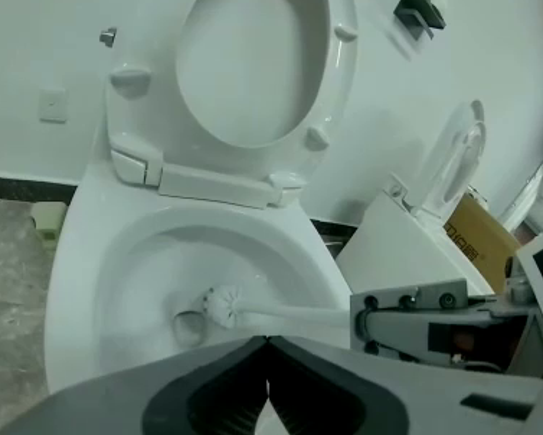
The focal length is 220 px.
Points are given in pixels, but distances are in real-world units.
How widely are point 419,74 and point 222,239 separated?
3.451ft

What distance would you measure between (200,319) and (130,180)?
1.054ft

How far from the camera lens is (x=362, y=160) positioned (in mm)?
979

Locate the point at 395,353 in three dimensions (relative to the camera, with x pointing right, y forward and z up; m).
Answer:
(0.093, 0.132, -0.100)

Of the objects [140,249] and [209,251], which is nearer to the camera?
[140,249]

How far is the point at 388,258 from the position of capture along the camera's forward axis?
0.826 metres

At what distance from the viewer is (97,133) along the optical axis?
0.820 feet

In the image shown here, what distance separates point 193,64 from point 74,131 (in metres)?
0.528

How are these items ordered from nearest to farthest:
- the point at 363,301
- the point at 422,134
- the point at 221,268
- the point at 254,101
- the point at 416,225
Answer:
the point at 363,301 → the point at 254,101 → the point at 221,268 → the point at 416,225 → the point at 422,134

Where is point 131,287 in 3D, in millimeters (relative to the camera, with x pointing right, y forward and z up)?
(-210, 282, -104)

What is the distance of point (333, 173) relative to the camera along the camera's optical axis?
0.974 m

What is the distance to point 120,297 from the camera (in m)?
0.244

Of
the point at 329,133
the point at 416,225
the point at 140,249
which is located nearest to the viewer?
the point at 140,249

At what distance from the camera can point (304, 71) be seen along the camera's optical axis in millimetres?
326

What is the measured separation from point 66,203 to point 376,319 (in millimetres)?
923

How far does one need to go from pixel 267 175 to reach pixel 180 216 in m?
0.158

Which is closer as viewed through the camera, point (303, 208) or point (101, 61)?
point (101, 61)

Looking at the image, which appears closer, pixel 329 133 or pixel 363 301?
pixel 363 301

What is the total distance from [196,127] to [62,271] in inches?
8.62

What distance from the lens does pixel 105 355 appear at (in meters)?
0.130

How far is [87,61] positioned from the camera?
393mm

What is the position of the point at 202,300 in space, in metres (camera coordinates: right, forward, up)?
(-0.141, 0.411, -0.169)

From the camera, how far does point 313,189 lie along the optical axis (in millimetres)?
999
